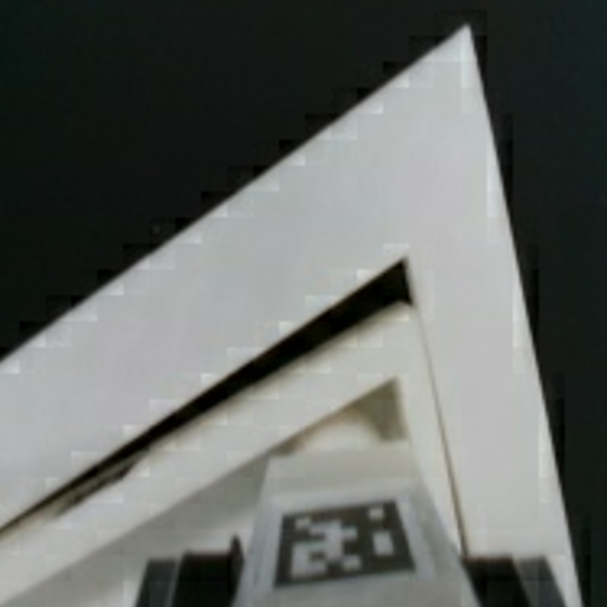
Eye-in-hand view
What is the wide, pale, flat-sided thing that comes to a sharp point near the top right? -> It looks like the corner of a white frame.
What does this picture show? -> A blurry close-up shows the pointed corner of a white frame against a dark background, with a gripper part bearing a coded marker at the bottom.
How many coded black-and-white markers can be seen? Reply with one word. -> One
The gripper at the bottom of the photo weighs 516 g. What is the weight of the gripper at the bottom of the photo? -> The gripper weighs 516 g.
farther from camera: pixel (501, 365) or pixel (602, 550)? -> pixel (602, 550)
